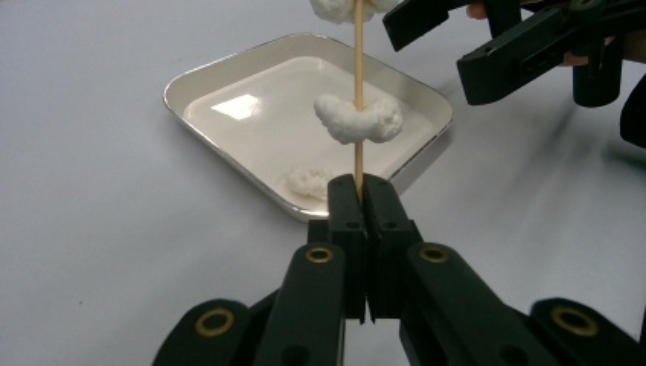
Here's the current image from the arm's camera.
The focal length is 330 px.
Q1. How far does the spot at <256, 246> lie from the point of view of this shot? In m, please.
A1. Roughly 0.159 m.

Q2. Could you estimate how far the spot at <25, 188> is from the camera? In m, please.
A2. Roughly 0.166 m.

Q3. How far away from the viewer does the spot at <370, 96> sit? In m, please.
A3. Roughly 0.254 m.

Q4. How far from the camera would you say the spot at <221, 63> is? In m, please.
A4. Roughly 0.233 m.

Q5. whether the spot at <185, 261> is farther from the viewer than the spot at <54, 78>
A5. No.

